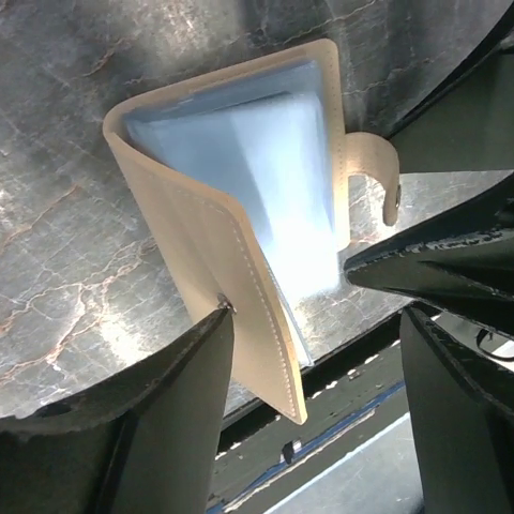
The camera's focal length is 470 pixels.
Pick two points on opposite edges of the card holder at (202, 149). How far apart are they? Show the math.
Actual span ~ 10.3 cm
Edge pixels: (174, 280), (397, 173)
Span in pixels = sqrt((397 - 174)**2 + (280 - 173)**2) = 247 px
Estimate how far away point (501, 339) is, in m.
0.41
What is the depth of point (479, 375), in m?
0.09
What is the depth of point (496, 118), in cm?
18.1
